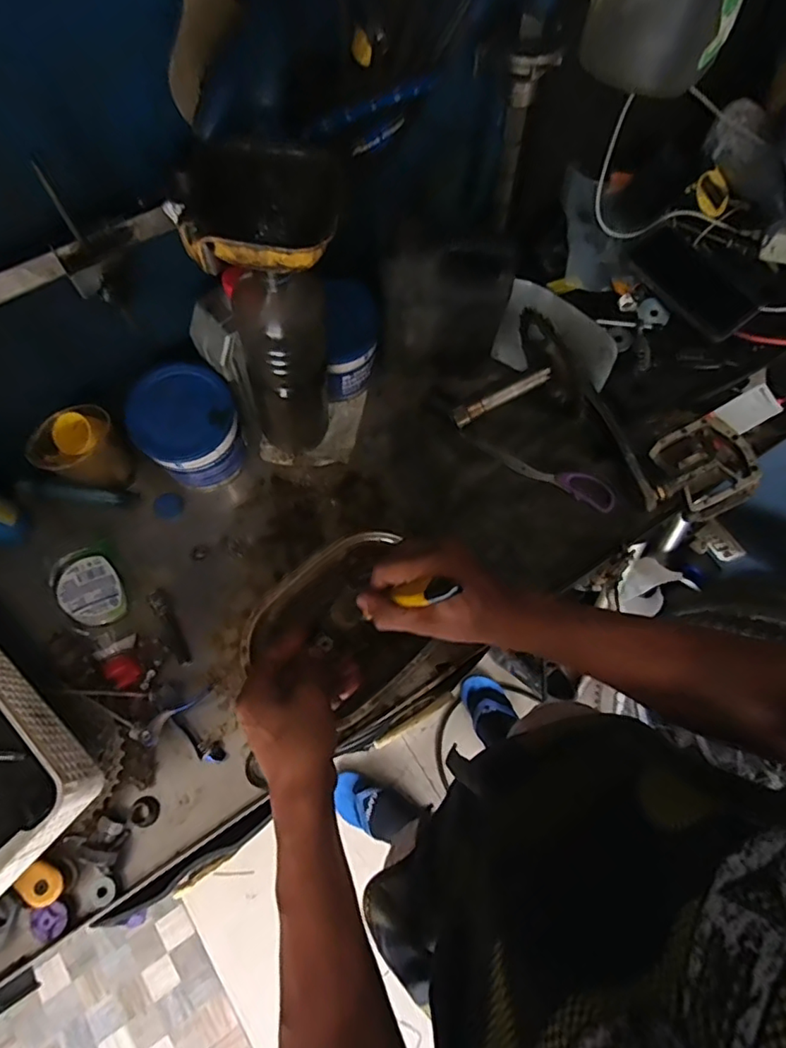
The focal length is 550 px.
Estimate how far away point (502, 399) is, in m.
0.60
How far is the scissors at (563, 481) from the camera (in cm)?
64.2
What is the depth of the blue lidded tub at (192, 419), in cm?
59.2
